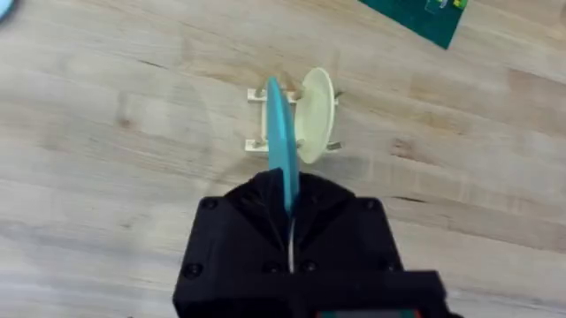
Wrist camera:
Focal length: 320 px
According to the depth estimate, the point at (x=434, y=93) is 490 millimetres from the camera.
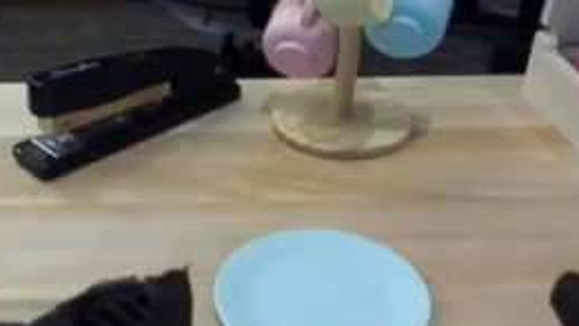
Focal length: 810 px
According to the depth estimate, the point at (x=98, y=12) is 3019 millimetres from the camera.
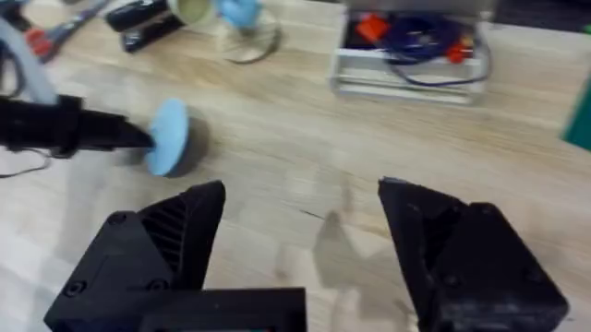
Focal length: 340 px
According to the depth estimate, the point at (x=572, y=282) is 349 millimetres from the camera.
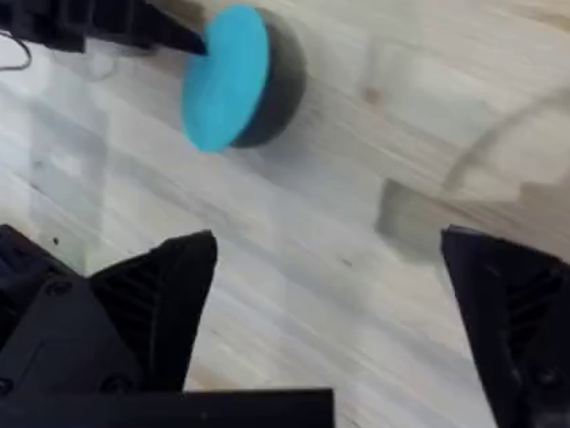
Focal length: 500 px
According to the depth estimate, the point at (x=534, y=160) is 313 millimetres from the camera.
